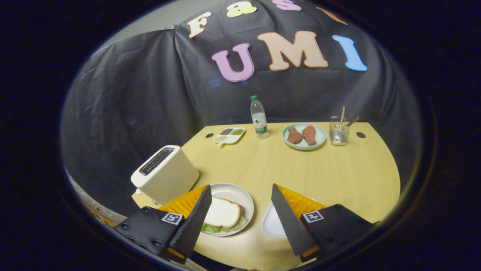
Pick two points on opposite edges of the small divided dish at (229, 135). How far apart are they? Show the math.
Real span ~ 16.3 cm
Edges: (214, 137), (243, 135)
Span in the image = sqrt((243 - 214)**2 + (137 - 135)**2) = 29 px
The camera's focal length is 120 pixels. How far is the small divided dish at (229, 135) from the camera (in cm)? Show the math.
Distance from the camera = focal length * real span / span in the image = 120 * 16.3 / 29 = 67.4 cm
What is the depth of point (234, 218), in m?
0.244
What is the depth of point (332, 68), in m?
0.417
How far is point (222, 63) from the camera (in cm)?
64.3
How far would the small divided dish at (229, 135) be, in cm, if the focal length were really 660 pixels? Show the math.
Distance from the camera = focal length * real span / span in the image = 660 * 16.3 / 29 = 371.0 cm
